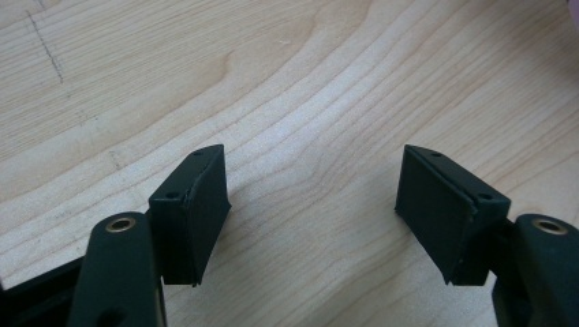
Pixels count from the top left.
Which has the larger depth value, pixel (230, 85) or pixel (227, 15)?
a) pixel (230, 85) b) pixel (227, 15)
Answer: b) pixel (227, 15)
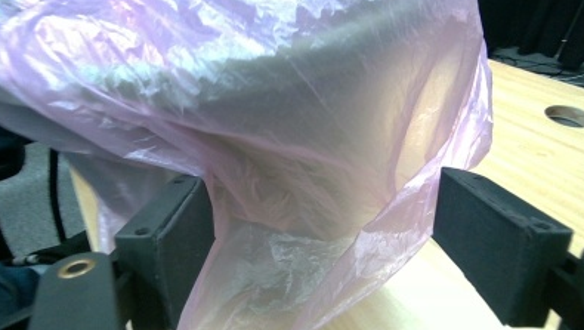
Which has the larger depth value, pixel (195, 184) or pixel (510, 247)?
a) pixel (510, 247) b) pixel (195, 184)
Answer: b) pixel (195, 184)
